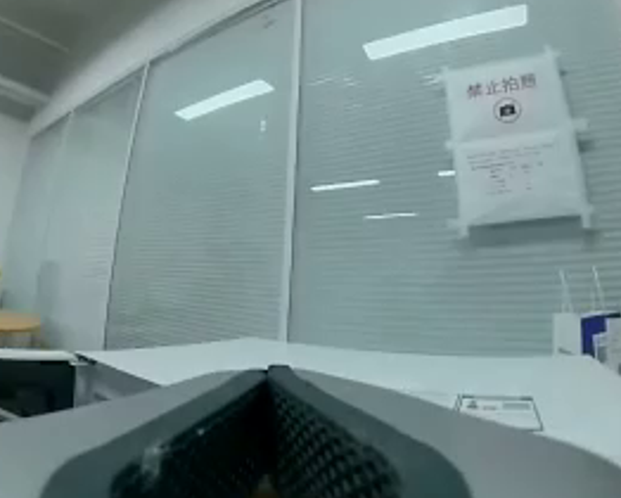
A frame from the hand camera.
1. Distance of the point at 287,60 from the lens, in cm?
The camera is 125.0 centimetres from the point at 287,60.
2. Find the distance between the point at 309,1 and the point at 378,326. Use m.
They're about 1.237 metres apart.
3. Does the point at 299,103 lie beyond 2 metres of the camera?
No
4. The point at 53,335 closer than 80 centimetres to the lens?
No
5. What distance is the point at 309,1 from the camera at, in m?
It's 1.237 metres away.
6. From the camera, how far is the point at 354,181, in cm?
About 105.7 centimetres from the camera.
